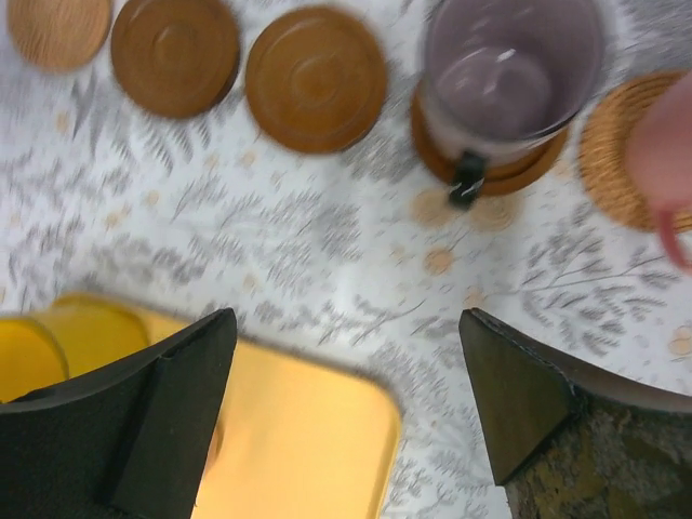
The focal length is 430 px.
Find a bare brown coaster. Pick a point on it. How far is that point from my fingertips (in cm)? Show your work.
Where the fingertips would meet: at (347, 317), depth ≈ 14.9 cm
Bare brown coaster: at (316, 75), depth ≈ 31.0 cm
Ahead = object depth - fingertip depth = 31.0 - 14.9 = 16.1 cm
Right of the fingertips ≈ -2.4 cm
Down from the fingertips ≈ -15.8 cm
Straight-line distance = sqrt(ahead^2 + right^2 + down^2) = sqrt(16.1^2 + (-2.4)^2 + (-15.8)^2) = 22.7 cm
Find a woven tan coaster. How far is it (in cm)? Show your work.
Location: (609, 186)
Edges: (611, 217), (637, 78)
Apparent size = sqrt((637 - 611)^2 + (217 - 78)^2) = 141 px
Physical size ≈ 9.3 cm
Distance = focal length * physical size / apparent size = 430 * 9.3 / 141 = 28.4 cm
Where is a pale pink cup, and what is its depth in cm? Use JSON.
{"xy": [660, 150], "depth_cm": 22.3}
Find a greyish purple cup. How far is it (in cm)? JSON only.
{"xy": [513, 65], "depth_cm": 27.8}
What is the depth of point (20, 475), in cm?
5.6
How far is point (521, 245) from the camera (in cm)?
29.6
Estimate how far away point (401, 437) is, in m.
0.314
